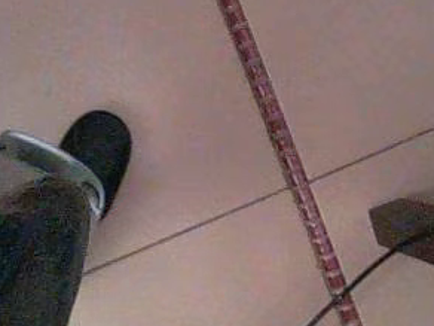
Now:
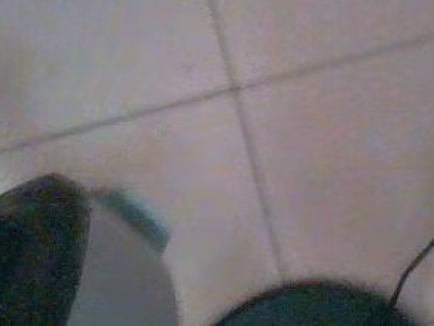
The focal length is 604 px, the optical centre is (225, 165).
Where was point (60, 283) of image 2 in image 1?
on the gripper
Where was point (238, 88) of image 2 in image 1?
hidden
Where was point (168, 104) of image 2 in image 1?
out of view
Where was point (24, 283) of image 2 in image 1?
on the gripper
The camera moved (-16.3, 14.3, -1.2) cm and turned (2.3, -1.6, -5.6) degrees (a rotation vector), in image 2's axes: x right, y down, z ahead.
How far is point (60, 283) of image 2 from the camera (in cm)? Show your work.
In image 1: it moves with the camera, so can't triangulate
Depth ≈ 8.4 cm
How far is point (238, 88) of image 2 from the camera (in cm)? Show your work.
In image 1: hidden, so can't triangulate
Depth ≈ 65.1 cm
